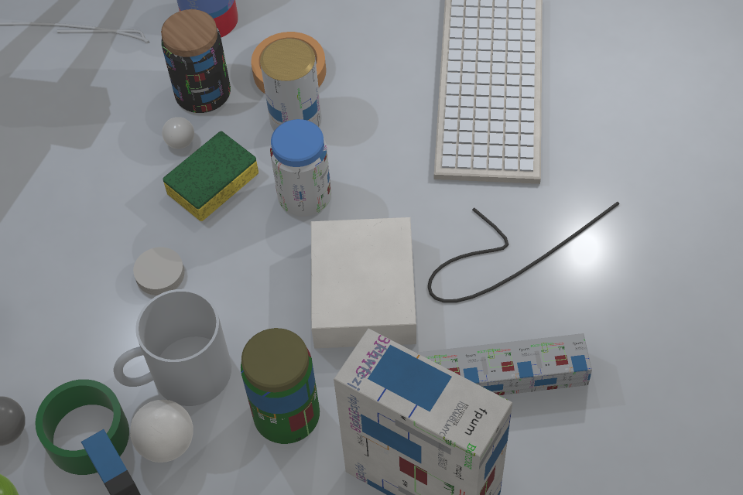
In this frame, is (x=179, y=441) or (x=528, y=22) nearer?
(x=179, y=441)

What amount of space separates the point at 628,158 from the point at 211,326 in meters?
0.556

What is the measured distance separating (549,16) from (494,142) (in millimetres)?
238

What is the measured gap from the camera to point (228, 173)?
1554 millimetres

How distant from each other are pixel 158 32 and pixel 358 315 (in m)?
0.544

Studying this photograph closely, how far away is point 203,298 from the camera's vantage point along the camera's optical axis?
137.8 centimetres

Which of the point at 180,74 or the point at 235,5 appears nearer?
the point at 180,74

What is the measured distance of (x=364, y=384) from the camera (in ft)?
3.888

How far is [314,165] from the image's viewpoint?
1476 millimetres

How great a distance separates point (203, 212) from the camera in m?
1.545

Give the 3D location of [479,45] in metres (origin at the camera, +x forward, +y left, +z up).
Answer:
(1.671, -0.141, 0.263)

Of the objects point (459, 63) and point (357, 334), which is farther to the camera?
point (459, 63)

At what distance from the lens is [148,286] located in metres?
1.493

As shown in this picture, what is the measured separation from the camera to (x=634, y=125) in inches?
63.53

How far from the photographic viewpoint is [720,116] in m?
1.617

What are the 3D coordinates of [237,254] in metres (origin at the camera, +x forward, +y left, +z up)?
(1.531, 0.160, -0.008)

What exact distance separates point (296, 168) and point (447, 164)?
0.205 metres

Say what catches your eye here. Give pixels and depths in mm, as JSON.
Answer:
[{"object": "mug", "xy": [180, 337], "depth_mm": 1464}]
